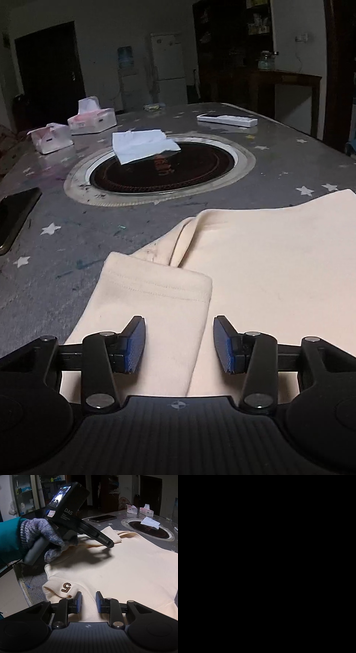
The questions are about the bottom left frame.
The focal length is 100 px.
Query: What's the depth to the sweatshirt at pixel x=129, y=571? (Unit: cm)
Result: 20.9
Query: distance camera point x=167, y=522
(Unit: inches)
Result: 24.8
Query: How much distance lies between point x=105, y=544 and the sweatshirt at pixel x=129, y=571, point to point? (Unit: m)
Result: 0.078
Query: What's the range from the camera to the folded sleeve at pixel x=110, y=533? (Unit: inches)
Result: 12.6
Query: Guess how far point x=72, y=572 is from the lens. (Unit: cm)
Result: 21.0
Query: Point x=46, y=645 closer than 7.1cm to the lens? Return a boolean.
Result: True
